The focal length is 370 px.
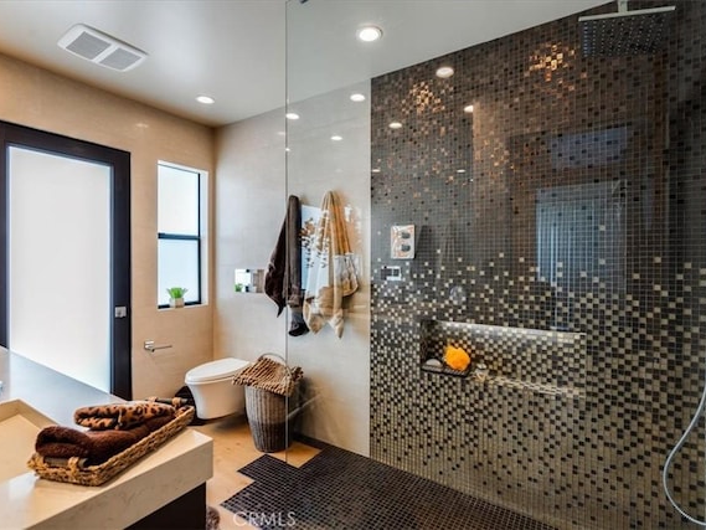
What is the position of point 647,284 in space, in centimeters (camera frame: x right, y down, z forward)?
(138, 9, 173)

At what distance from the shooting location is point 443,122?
2.27 metres

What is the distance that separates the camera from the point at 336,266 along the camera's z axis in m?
2.60

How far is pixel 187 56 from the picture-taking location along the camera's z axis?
7.56 ft

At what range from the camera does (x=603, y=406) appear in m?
1.82

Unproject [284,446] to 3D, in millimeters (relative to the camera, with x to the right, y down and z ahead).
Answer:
(-495, 1313, 2678)

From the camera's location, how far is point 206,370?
296cm

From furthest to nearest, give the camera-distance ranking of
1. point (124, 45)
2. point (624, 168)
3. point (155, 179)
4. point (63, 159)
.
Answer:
point (155, 179) > point (63, 159) > point (124, 45) > point (624, 168)

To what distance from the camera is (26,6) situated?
185cm

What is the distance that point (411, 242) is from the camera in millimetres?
2392

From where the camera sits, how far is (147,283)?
9.98 ft

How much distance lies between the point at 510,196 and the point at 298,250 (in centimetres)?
151

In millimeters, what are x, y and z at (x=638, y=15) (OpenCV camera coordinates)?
(1267, -1107, 1641)

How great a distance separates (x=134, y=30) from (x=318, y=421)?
274 centimetres

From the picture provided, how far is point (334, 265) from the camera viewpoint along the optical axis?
2606 mm

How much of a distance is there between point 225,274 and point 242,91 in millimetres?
1605

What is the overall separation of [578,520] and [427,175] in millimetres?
2025

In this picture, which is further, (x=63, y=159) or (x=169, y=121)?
(x=169, y=121)

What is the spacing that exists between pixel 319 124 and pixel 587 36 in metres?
1.64

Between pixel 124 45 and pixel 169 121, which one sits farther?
pixel 169 121

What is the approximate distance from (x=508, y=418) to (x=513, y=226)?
1064mm

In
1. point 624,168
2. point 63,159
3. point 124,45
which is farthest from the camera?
point 63,159
